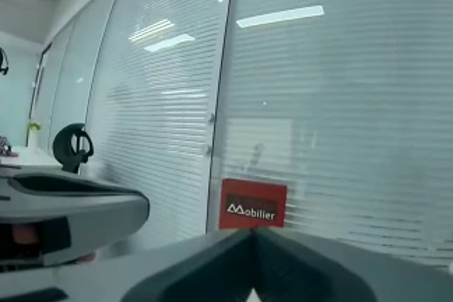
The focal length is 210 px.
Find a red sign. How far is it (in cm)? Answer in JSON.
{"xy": [252, 203], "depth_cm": 51.8}
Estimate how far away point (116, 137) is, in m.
0.97
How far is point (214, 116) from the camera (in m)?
0.69
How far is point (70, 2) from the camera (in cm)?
207.6
